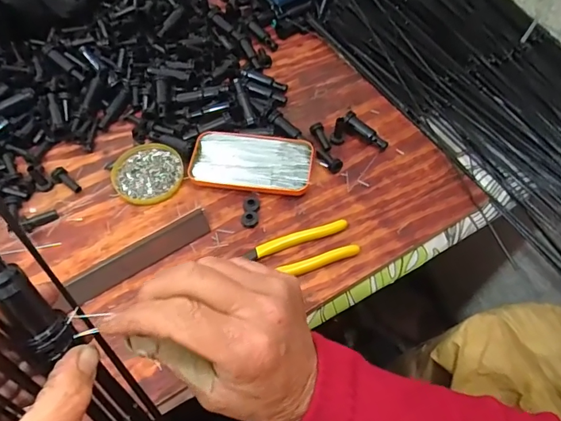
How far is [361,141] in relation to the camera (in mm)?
570

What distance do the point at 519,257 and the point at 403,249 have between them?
1.518 ft

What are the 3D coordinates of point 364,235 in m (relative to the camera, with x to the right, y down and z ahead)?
(0.096, 0.028, 0.500)

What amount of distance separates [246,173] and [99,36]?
319mm

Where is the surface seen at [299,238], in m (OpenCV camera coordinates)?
(0.021, 0.031, 0.487)

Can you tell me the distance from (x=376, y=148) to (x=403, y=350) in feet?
2.50

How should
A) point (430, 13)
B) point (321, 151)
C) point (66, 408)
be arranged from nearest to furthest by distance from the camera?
point (66, 408), point (321, 151), point (430, 13)

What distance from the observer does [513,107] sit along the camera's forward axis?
0.57 metres

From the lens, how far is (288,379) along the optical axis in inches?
9.54

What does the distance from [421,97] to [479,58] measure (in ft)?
0.31

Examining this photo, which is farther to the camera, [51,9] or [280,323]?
[51,9]

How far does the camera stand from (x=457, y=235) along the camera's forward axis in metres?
0.53

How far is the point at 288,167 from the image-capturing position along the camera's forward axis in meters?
0.53

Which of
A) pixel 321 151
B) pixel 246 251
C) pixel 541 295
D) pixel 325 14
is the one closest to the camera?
pixel 246 251

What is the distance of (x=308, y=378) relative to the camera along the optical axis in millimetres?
257

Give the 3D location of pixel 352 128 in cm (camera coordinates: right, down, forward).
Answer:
(9.4, -10.7, 57.8)

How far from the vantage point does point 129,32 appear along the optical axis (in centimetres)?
65.8

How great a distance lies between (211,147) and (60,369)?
367mm

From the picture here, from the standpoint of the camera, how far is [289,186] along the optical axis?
1.697ft

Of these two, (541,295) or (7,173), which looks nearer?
(7,173)

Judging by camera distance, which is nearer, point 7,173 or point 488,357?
point 7,173

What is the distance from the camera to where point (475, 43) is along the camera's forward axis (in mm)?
613

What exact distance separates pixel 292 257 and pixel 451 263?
0.73 metres
